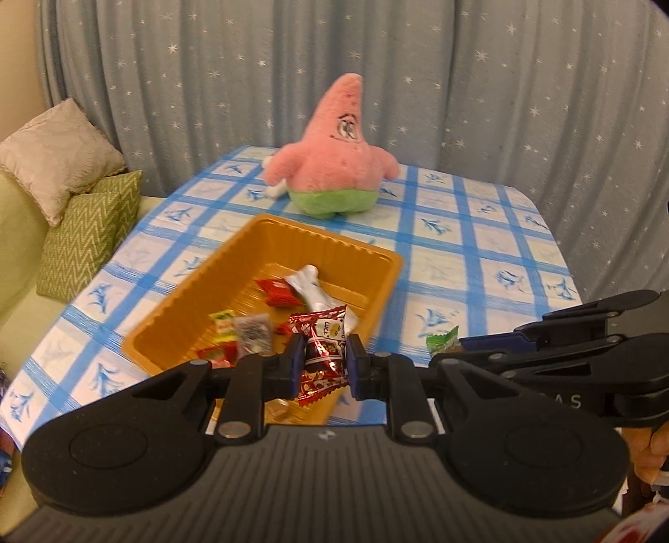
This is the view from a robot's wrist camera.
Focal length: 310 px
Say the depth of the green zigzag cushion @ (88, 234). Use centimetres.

73 cm

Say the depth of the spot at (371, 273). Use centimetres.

39 cm

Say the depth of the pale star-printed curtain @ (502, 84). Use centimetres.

59 cm

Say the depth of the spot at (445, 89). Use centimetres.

60 cm

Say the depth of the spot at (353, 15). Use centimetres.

60 cm

